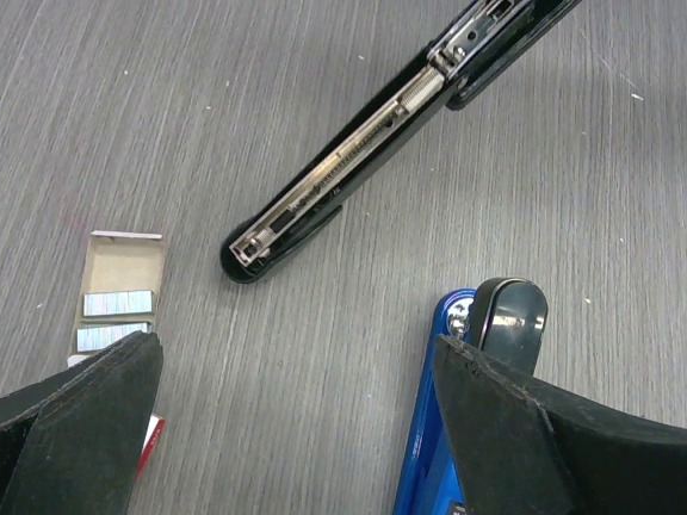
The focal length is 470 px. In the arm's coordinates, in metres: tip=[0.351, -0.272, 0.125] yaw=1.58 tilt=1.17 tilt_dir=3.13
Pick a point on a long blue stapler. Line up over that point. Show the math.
Long blue stapler: at (500, 316)
Spot straight below the gripper: (289, 380)
Gap right in the picture: about 0.091 m
Gap up in the picture: about 0.021 m
Picture right, in the arm's axes = (cos(yaw), sin(yaw)) = (cos(1.58), sin(1.58)) = (-0.009, 1.000)
Picture up, in the arm's axes = (-sin(yaw), cos(yaw)) = (-1.000, -0.009)
Move = gap right * picture right + gap up * picture up = 0.091 * (-0.009, 1.000) + 0.021 * (-1.000, -0.009) = (-0.022, 0.091) m
Goal = tip + move = (0.351, -0.272) + (-0.022, 0.091) = (0.329, -0.181) m
Distance to move = sqrt((-0.022)^2 + 0.091^2) = 0.094 m
Already lined up (within 0.02 m)? 0.094 >= 0.02, so no
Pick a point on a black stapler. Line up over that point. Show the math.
Black stapler: at (494, 30)
Spot straight below the gripper: (289, 380)
Gap right in the picture: about 0.088 m
Gap up in the picture: about 0.143 m
Picture right, in the arm's axes = (cos(yaw), sin(yaw)) = (cos(1.58), sin(1.58)) = (-0.009, 1.000)
Picture up, in the arm's axes = (-sin(yaw), cos(yaw)) = (-1.000, -0.009)
Move = gap right * picture right + gap up * picture up = 0.088 * (-0.009, 1.000) + 0.143 * (-1.000, -0.009) = (-0.144, 0.087) m
Goal = tip + move = (0.351, -0.272) + (-0.144, 0.087) = (0.207, -0.185) m
Distance to move = sqrt((-0.144)^2 + 0.087^2) = 0.168 m
Already lined up (within 0.02 m)? 0.168 >= 0.02, so no
